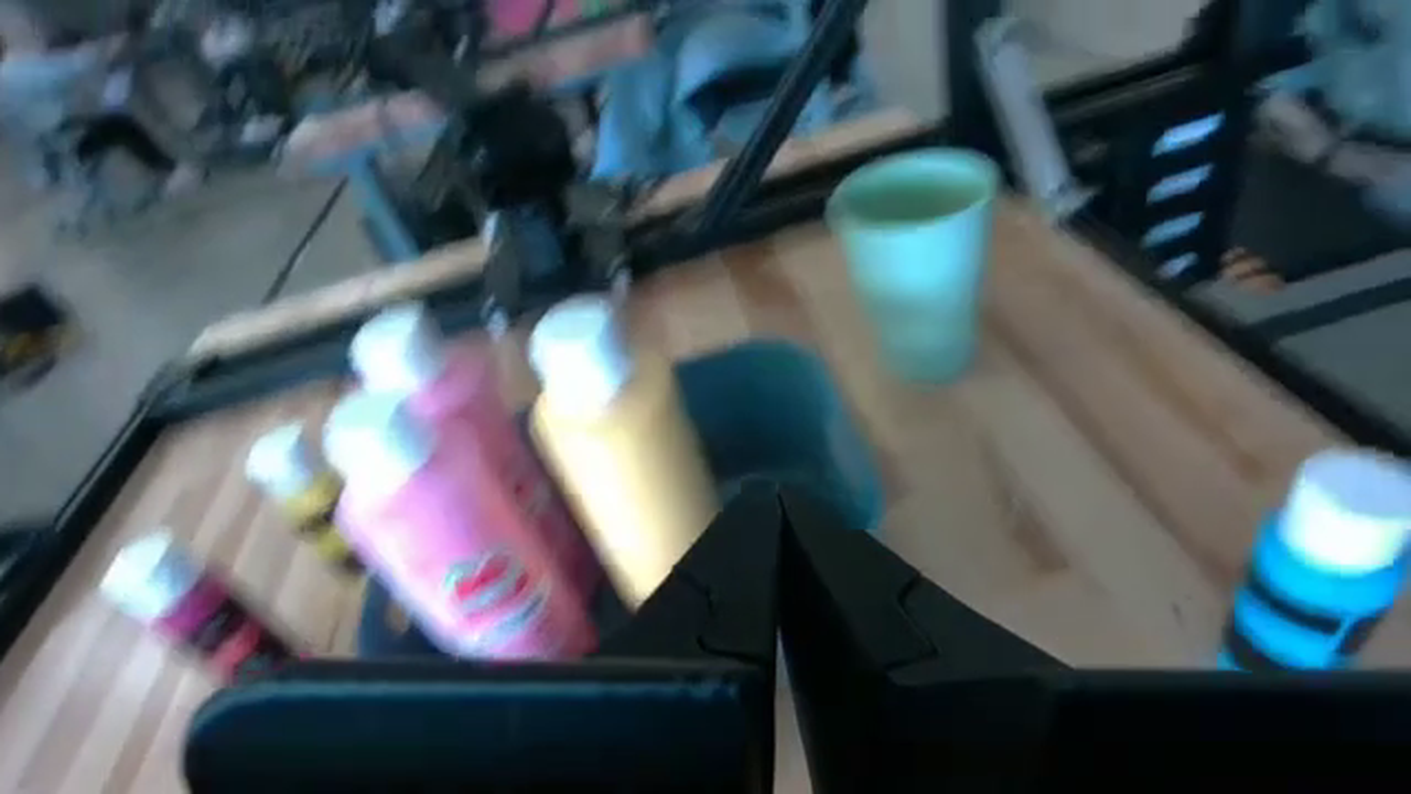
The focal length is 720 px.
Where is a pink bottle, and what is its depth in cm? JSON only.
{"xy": [433, 526], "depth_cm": 22.4}
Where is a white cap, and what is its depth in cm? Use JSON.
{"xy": [1345, 528], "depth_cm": 18.7}
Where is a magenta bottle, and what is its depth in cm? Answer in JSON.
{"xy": [173, 596], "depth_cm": 30.6}
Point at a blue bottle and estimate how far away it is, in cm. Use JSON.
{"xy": [1326, 581], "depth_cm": 19.8}
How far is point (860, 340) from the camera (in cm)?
45.5
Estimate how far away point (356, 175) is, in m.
1.48
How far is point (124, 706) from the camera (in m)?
0.37
